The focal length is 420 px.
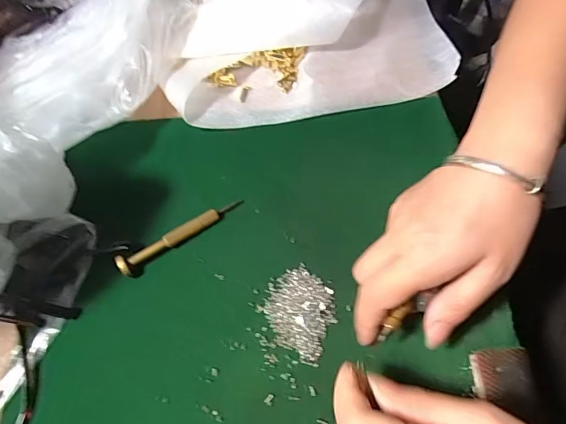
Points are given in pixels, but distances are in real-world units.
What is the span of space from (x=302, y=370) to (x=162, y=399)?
86 mm

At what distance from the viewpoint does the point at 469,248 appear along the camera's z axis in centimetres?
21.0

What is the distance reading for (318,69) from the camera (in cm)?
35.6

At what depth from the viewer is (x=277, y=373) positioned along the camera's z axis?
0.256 metres

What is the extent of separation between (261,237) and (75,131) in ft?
0.479

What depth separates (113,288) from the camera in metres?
0.286

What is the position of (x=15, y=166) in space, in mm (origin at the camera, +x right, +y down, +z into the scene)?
(-143, -24, 225)

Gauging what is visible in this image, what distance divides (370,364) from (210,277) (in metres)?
0.117

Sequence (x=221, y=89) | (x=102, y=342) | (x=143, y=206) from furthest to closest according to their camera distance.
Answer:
(x=221, y=89) → (x=143, y=206) → (x=102, y=342)

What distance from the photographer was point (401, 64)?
360 millimetres

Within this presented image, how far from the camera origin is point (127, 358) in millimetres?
264

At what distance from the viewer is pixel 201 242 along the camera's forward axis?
11.65 inches

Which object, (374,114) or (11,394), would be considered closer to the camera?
(11,394)

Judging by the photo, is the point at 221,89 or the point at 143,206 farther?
the point at 221,89

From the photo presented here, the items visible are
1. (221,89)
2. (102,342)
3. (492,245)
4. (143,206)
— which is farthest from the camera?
(221,89)

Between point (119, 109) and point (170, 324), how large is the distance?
0.164m

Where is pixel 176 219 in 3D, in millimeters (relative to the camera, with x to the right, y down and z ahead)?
(-79, 6, 313)

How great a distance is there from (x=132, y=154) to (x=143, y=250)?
0.292ft

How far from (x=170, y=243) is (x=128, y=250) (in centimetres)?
3.0

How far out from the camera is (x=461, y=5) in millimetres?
1245

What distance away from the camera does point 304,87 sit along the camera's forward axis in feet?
1.151

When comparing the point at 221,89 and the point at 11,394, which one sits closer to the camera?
the point at 11,394

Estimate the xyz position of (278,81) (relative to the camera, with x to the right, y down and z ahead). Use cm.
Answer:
(-0.4, -11.2, 36.0)
